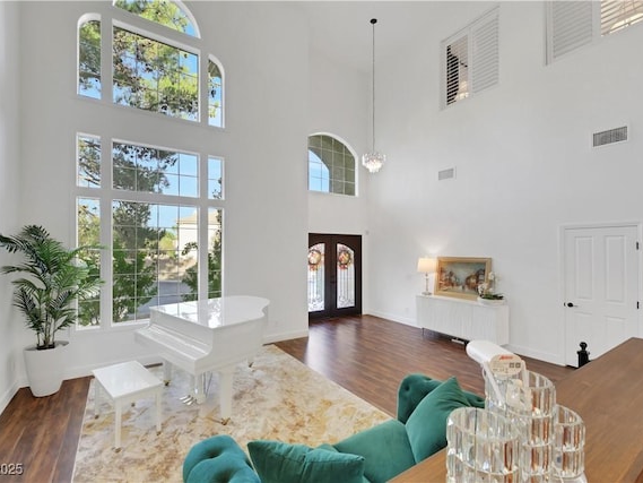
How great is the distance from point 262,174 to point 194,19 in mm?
2590

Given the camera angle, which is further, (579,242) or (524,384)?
(579,242)

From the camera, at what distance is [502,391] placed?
2.76ft

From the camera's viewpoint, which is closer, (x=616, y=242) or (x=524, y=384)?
(x=524, y=384)

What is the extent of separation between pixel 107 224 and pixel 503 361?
193 inches

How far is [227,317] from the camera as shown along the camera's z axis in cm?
317

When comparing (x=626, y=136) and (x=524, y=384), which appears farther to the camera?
(x=626, y=136)

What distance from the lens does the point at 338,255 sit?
782 cm

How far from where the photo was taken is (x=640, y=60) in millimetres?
3878

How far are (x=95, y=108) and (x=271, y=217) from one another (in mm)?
2900

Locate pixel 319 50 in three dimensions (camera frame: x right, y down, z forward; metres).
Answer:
(-0.06, -4.40, 7.28)

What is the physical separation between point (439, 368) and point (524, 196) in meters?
2.98

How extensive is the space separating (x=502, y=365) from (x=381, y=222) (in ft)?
23.0

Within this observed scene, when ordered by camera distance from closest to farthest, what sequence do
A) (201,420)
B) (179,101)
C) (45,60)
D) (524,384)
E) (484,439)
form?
(484,439) < (524,384) < (201,420) < (45,60) < (179,101)

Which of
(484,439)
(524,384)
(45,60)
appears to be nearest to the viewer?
(484,439)

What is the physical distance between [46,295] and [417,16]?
7583mm

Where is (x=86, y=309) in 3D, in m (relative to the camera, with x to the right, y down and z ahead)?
(-3.10, 0.89, 4.16)

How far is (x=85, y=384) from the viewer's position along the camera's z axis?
3.84 metres

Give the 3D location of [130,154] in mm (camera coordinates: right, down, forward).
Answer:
(-2757, -1256, 4556)

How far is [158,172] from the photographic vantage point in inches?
188

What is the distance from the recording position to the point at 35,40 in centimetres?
386

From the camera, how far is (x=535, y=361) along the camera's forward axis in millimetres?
4719

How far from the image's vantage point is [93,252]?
13.9ft
